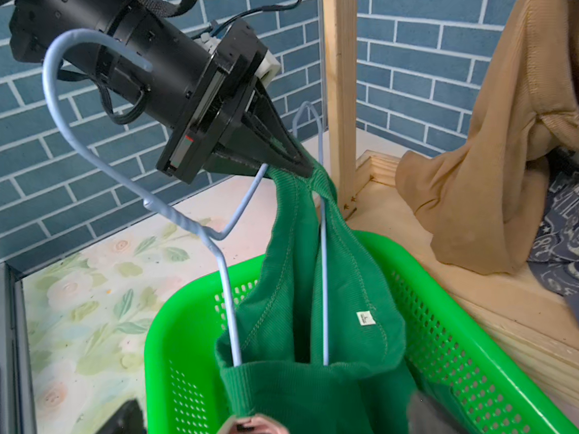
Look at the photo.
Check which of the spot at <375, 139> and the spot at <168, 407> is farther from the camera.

The spot at <375, 139>.

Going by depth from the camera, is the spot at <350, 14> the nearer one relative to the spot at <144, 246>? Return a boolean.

True

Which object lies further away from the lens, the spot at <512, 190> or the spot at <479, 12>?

The spot at <479, 12>.

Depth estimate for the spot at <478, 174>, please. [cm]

32.5 centimeters.

